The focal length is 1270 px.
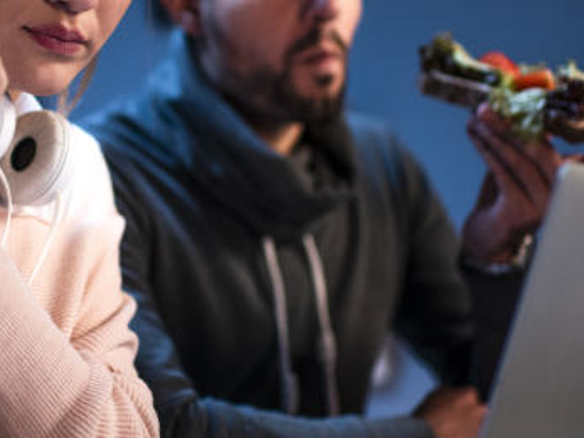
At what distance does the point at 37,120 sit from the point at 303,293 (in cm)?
85

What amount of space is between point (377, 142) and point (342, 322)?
1.21 ft

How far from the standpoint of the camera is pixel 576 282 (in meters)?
0.80

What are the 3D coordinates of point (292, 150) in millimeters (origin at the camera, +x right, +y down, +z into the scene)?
(-1, -112, 2095)

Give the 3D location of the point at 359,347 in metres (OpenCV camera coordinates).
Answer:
(0.11, 0.20, 2.08)

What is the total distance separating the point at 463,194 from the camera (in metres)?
2.84

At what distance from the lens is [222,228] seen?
1.94m

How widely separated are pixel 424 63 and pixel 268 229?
474 mm

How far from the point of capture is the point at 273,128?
81.8 inches

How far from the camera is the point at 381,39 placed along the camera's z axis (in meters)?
2.87

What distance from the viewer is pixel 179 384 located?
152cm

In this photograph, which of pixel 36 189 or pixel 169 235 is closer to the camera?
pixel 36 189

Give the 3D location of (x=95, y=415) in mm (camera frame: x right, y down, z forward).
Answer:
(-172, 171, 1113)

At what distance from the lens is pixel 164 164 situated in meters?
1.96

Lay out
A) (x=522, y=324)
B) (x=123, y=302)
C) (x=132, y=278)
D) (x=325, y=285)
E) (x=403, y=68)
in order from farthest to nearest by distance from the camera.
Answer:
1. (x=403, y=68)
2. (x=325, y=285)
3. (x=132, y=278)
4. (x=123, y=302)
5. (x=522, y=324)

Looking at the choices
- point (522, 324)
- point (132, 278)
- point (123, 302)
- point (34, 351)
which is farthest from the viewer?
point (132, 278)

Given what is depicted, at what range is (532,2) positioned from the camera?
2727 mm

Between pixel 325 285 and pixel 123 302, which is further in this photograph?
pixel 325 285

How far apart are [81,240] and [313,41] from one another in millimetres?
802

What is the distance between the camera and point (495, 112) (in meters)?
1.93

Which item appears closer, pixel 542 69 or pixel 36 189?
pixel 36 189

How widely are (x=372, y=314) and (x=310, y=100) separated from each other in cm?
36

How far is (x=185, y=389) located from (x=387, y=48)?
1.51 metres
